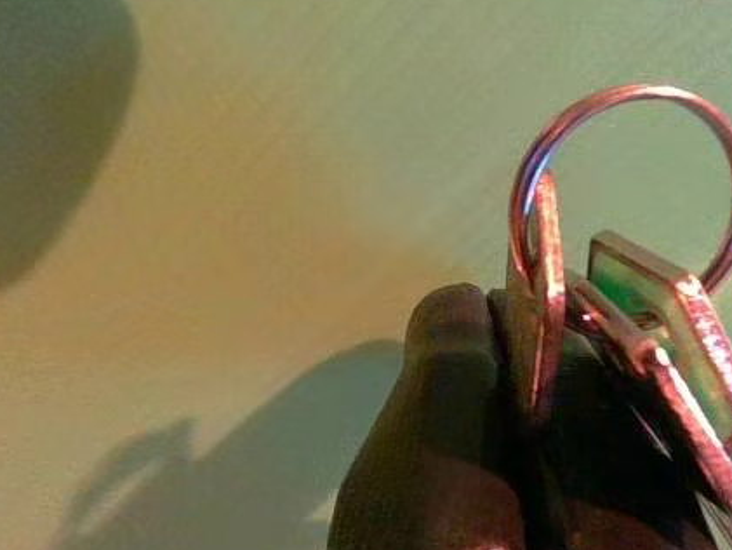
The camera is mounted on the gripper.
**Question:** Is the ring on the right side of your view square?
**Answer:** No, the ring is round.

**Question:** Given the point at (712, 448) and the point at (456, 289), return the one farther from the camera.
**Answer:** the point at (456, 289)

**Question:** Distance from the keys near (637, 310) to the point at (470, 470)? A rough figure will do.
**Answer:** 1 inch

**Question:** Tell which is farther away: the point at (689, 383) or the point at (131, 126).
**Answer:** the point at (131, 126)

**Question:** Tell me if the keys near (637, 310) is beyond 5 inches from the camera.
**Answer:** no

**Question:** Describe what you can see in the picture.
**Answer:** A dark gripper is by a shiny metal ring with what look like several keys on it, in front of a plain pale surface with shadows across it.

